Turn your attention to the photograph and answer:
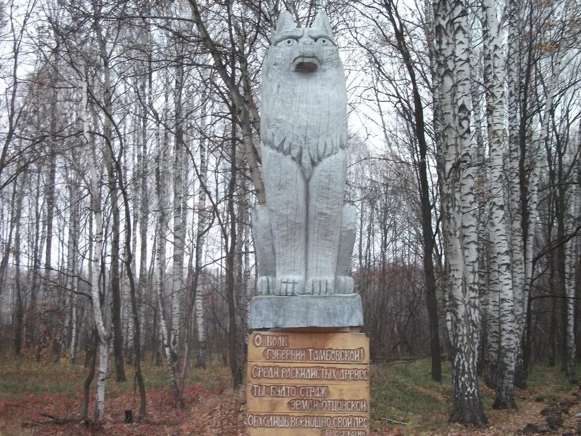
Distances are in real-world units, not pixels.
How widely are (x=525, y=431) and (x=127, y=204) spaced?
6.75 metres

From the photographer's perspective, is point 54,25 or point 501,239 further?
point 501,239

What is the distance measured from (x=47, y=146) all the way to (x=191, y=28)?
591 centimetres

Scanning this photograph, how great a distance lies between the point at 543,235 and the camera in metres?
20.7

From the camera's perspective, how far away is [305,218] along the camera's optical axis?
3.53m

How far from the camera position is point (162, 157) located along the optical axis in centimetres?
1489

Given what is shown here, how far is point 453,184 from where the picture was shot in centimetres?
788

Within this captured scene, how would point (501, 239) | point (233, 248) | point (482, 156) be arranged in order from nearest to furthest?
point (501, 239) < point (233, 248) < point (482, 156)

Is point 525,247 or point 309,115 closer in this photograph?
point 309,115

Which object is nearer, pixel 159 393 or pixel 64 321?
pixel 159 393

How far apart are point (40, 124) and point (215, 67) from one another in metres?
8.83

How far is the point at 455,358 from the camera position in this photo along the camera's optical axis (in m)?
7.52

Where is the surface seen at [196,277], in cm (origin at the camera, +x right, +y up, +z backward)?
(-186, -117, -1003)

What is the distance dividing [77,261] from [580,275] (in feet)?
55.5

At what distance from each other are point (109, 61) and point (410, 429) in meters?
7.59

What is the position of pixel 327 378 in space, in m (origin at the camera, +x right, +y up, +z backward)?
(0.24, -1.03, -3.29)

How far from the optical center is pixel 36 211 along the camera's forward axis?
19905 millimetres

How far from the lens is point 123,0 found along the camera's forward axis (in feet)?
23.6

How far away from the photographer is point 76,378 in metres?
13.4

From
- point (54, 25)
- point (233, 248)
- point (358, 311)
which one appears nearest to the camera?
point (358, 311)

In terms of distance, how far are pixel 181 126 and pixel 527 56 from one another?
334 inches

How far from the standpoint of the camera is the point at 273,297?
11.0 feet

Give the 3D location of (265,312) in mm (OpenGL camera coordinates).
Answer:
(-166, -619, -3333)
